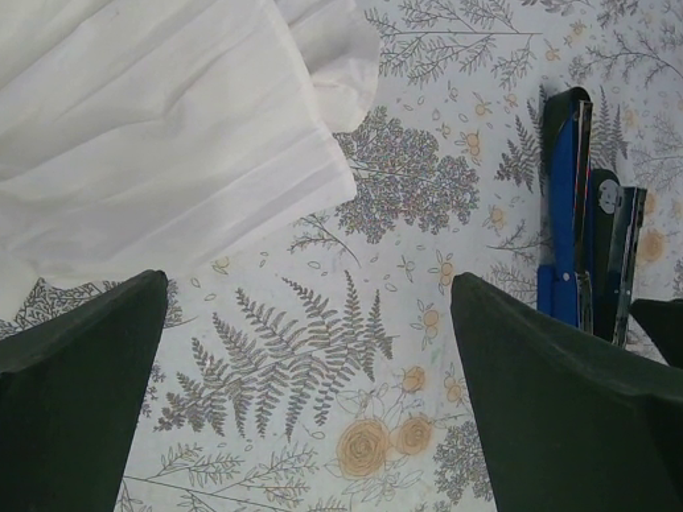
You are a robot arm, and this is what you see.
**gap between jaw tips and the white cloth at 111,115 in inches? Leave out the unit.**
6.0

